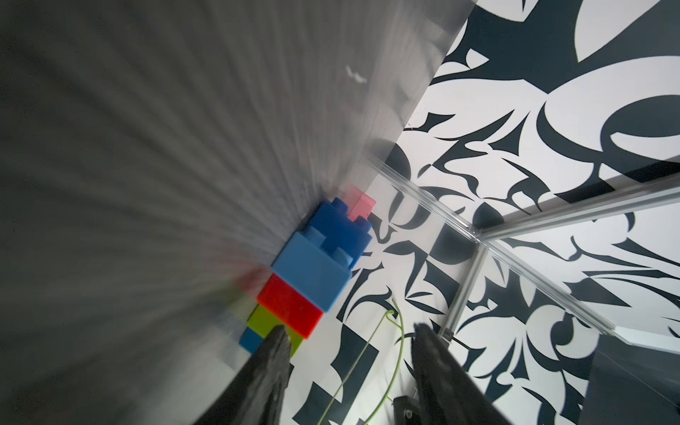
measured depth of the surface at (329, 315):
29 inches.
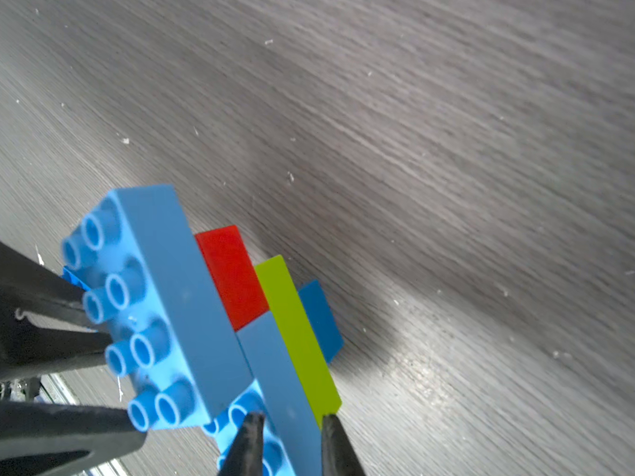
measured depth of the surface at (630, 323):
4 inches.
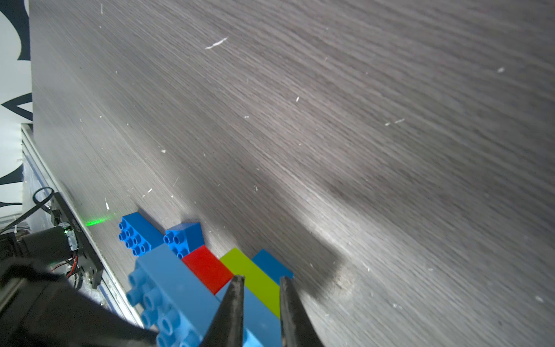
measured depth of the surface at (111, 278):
13 inches.
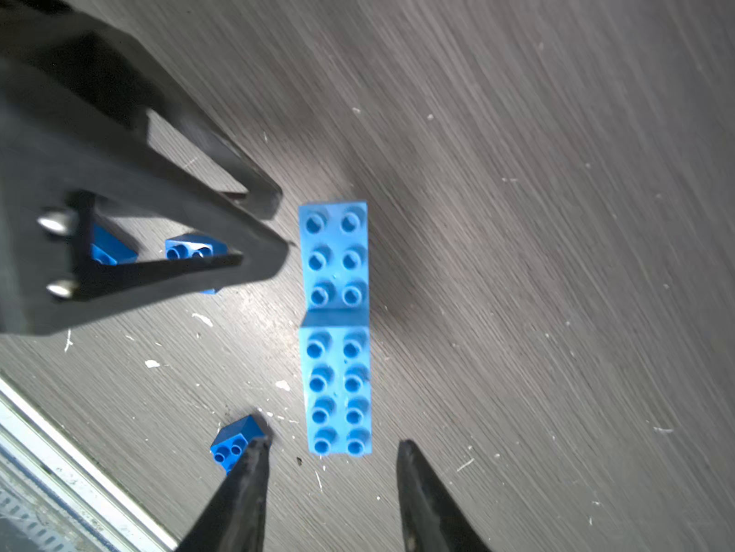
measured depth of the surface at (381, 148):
7 inches.
